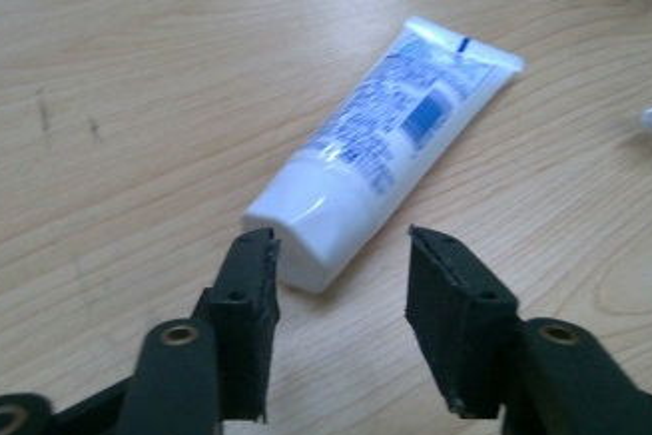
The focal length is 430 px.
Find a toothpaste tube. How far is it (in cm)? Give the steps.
Pixel: (385, 140)
Endpoints: (335, 111), (415, 183)
Span in the image = sqrt((415 - 335)**2 + (183 - 111)**2) = 108 px
Actual span ~ 3.9 cm
Distance = focal length * actual span / span in the image = 430 * 3.9 / 108 = 15.5 cm
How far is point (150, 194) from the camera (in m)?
0.183
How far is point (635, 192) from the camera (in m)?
0.178
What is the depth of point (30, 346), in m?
0.153
